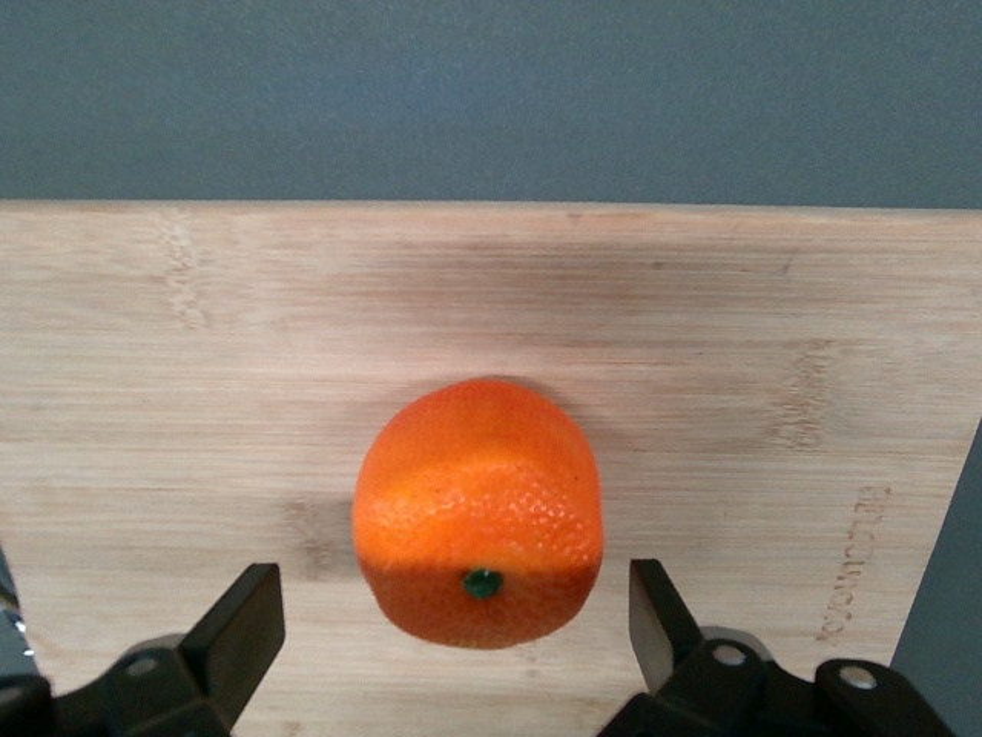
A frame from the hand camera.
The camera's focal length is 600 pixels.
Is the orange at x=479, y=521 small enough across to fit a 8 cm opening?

Yes

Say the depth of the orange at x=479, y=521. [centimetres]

13.5

